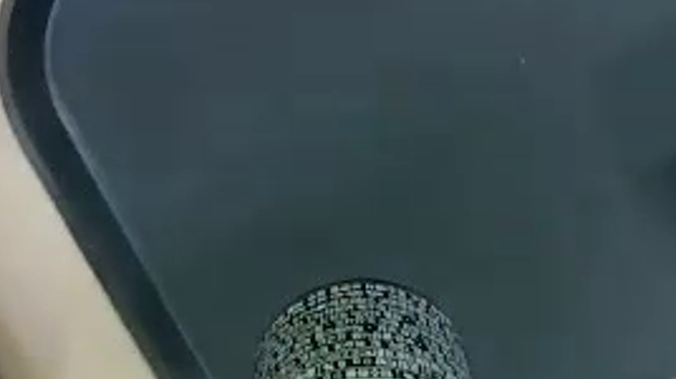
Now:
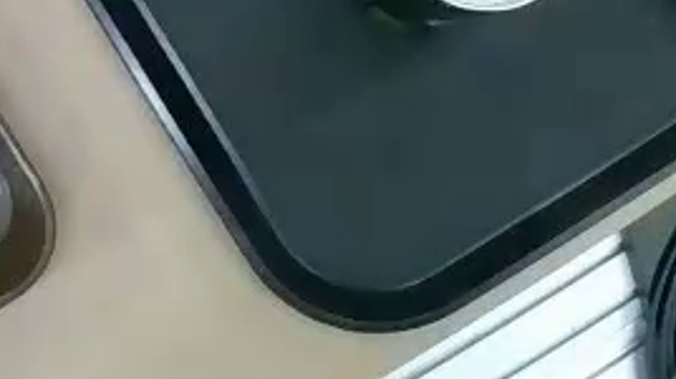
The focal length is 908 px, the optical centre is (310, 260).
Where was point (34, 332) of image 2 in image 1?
out of view
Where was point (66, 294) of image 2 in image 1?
out of view
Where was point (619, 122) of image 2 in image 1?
[628, 372]
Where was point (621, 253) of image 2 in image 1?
out of view
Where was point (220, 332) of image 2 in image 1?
out of view
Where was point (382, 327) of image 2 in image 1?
out of view
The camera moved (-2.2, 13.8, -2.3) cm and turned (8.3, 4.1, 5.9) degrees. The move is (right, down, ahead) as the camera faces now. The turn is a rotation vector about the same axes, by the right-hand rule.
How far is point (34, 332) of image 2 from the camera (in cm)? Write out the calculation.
In image 1: out of view, so can't triangulate
Depth ≈ 36.0 cm
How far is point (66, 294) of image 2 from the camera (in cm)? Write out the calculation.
In image 1: out of view, so can't triangulate
Depth ≈ 35.8 cm
